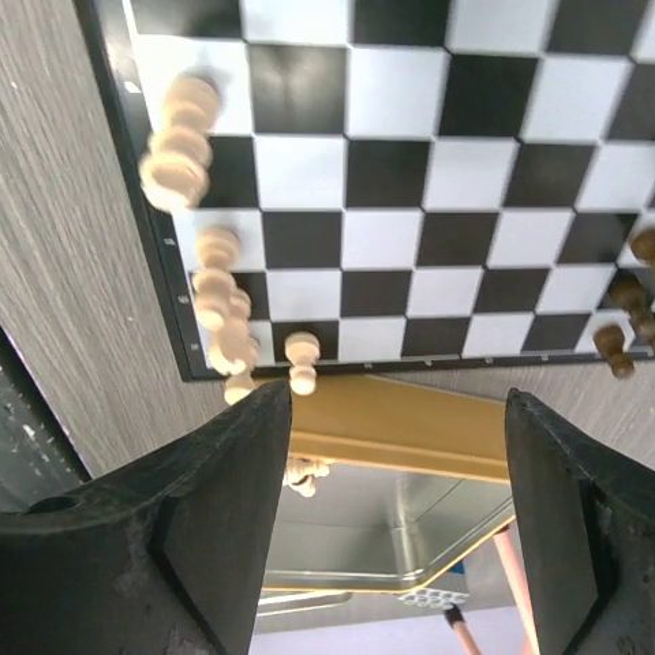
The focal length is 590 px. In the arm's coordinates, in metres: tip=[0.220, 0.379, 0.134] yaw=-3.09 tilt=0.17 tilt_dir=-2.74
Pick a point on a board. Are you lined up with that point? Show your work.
Board: at (448, 135)
Going straight down, the gripper lands at: (352, 173)
Offset right in the image ~ 0.035 m
Offset up in the image ~ 0.013 m
Image right, in the arm's axes = (cos(yaw), sin(yaw)) = (cos(-3.09), sin(-3.09)) = (-0.999, -0.052)
Image up, in the arm's axes = (-sin(yaw), cos(yaw)) = (0.052, -0.999)
Move = offset right * image right + offset up * image up = 0.035 * (-0.999, -0.052) + 0.013 * (0.052, -0.999) = (-0.034, -0.015) m
Target = tip + move = (0.220, 0.379) + (-0.034, -0.015) = (0.186, 0.364) m
Length of the move = sqrt((-0.034)**2 + (-0.015)**2) = 0.037 m
Lined up (within 0.02 m)? 0.037 >= 0.02, so no
